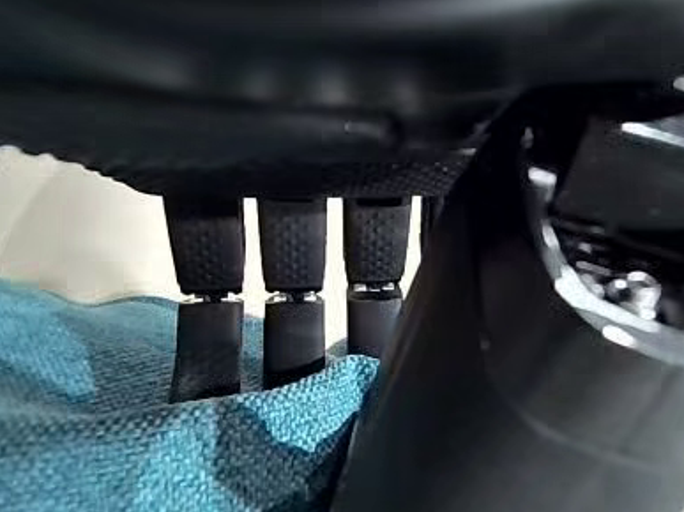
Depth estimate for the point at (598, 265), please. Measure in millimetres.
Looks like 66 mm.
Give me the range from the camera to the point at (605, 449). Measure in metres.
Looks like 0.062 m.
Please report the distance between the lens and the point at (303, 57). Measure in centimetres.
Depth: 6.2 cm.
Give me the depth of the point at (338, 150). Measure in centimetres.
It's 7.5 cm away.
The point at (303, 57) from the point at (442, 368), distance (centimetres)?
Roughly 4.3 cm.
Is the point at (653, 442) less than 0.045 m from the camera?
No.
